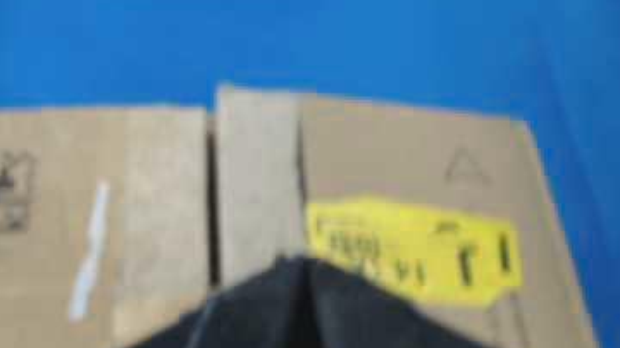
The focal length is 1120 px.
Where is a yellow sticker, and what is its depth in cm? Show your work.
Pixel: (429, 255)
Edges: (309, 235), (520, 269)
Size in the image = √((520 − 309)² + (269 − 235)²) = 214 px
Actual size ≈ 6.0 cm
Depth = focal length × actual size ÷ size in the image = 1120 × 6.0 ÷ 214 = 31.4 cm
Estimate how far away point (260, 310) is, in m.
0.127
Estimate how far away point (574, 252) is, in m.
0.460
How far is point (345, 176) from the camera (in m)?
0.320
